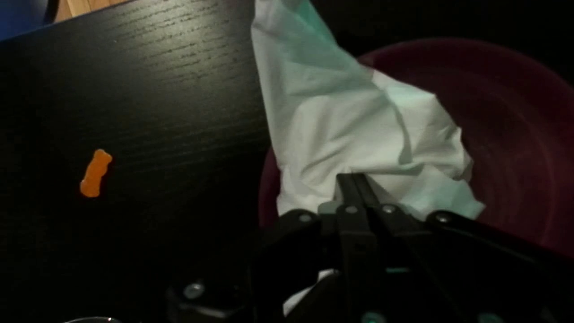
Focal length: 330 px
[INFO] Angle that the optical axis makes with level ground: 78 degrees
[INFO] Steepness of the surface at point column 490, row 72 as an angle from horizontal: 52 degrees
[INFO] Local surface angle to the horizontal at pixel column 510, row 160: 1 degree
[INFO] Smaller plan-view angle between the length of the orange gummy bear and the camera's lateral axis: 65 degrees
